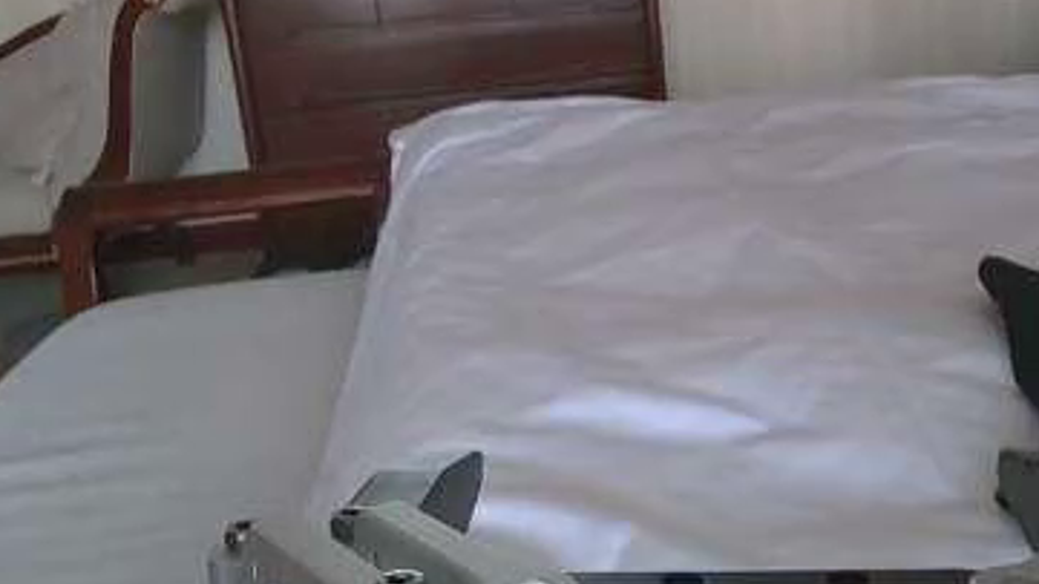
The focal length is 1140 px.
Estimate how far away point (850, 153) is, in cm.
119.3
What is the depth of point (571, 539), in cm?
50.2
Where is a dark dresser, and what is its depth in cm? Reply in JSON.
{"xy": [352, 41], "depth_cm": 303.5}
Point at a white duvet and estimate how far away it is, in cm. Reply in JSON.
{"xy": [706, 329], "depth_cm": 72.5}
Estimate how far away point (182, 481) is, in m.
0.972
